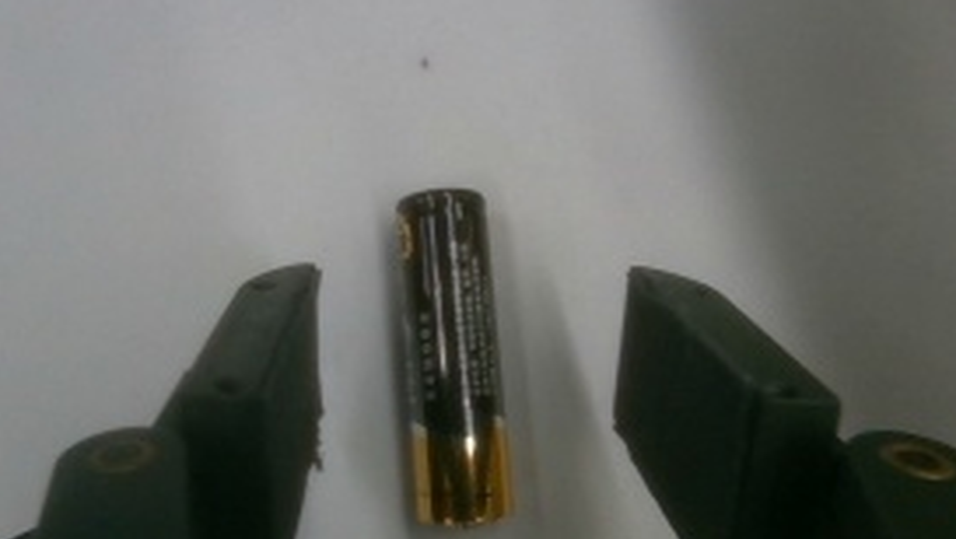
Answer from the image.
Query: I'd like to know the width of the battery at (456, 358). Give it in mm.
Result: I'd say 14 mm.
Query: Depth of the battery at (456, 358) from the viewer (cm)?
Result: The camera is 11.0 cm from the battery at (456, 358).
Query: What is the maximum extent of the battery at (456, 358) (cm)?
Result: I'd put the battery at (456, 358) at 4.9 cm.
